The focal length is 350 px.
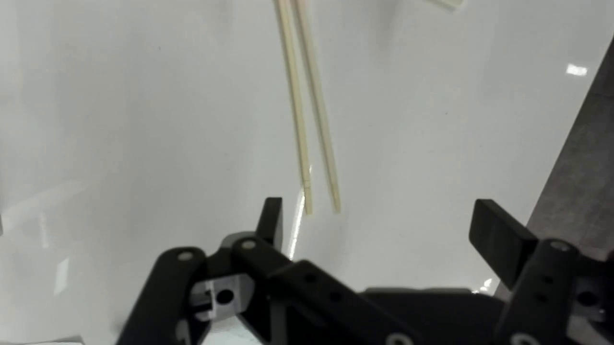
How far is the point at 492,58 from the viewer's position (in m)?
0.22

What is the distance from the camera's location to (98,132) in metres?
0.27

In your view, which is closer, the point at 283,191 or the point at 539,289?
the point at 539,289

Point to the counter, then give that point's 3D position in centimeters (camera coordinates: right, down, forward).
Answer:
[144,144], at (-12.7, -2.3, 27.2)

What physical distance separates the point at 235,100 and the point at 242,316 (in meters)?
0.17

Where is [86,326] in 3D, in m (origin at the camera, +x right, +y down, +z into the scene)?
(-0.223, 0.153, 0.353)

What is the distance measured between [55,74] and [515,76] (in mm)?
319

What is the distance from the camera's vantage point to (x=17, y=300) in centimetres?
35.3

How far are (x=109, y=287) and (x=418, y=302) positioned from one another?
0.33 metres

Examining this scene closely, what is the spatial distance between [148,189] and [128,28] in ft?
0.40

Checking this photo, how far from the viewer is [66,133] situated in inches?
10.96

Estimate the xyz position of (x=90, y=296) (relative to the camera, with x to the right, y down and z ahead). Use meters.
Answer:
(-0.209, 0.118, 0.337)

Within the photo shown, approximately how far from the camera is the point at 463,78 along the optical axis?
0.731 ft

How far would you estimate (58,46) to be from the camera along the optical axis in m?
0.25

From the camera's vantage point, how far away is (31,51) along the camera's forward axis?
10.17 inches

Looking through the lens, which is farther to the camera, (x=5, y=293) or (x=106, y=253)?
(x=5, y=293)

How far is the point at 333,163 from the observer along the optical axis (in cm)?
25.4

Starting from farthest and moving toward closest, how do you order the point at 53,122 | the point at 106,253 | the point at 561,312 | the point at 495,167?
the point at 106,253, the point at 53,122, the point at 495,167, the point at 561,312
